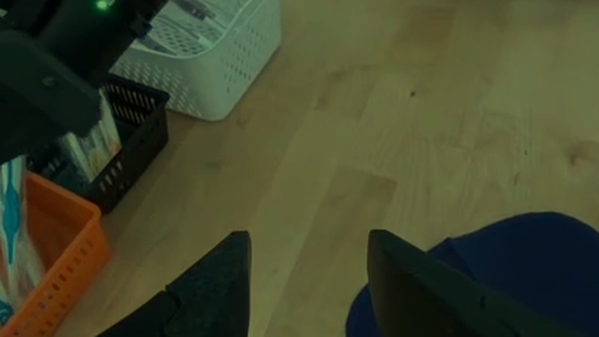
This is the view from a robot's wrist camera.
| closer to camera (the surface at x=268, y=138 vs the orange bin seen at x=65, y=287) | The orange bin seen at x=65, y=287. |
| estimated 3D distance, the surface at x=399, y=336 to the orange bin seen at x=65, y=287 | 11.2 inches. |
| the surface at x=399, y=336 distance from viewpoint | 3.5 inches. |
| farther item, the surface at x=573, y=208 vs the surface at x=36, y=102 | The surface at x=573, y=208. |
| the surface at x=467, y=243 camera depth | 12.9 inches. |
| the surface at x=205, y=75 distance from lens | 14.3 inches. |
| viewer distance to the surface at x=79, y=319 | 12.6 inches. |
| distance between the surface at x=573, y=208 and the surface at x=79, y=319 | 14.0 inches. |
